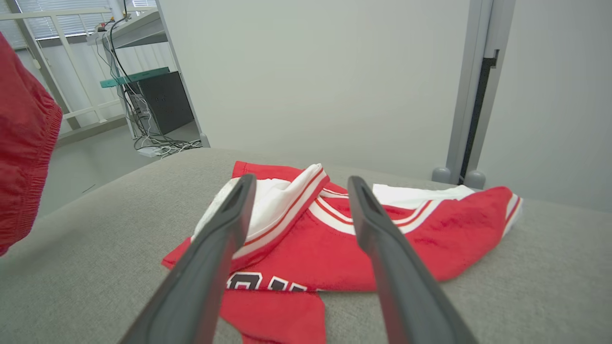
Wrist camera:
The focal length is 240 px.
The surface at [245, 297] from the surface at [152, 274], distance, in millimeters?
117 mm
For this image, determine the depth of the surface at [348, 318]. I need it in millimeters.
167 mm
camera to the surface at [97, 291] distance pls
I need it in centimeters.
22.0 cm
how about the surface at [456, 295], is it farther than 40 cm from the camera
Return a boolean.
false
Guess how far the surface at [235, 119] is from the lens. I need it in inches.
35.8 in
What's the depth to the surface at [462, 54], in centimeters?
44.9 cm
